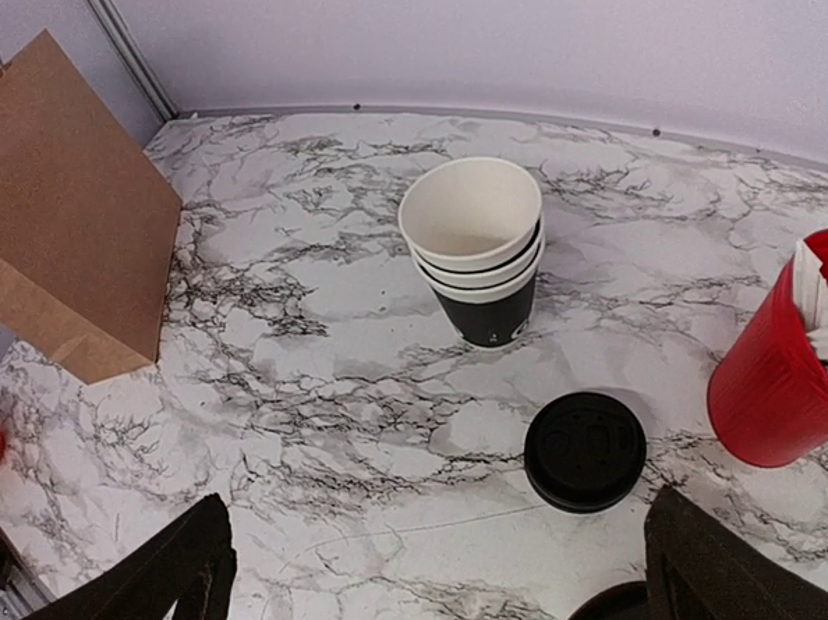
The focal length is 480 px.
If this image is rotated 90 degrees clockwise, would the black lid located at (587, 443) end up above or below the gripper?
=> Below.
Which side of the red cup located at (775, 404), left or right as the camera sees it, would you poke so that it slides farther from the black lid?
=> Left.
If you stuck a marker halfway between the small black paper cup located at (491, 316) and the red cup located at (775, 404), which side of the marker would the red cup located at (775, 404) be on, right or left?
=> Right.
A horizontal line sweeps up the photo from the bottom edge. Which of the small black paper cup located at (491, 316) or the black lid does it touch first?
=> The black lid.
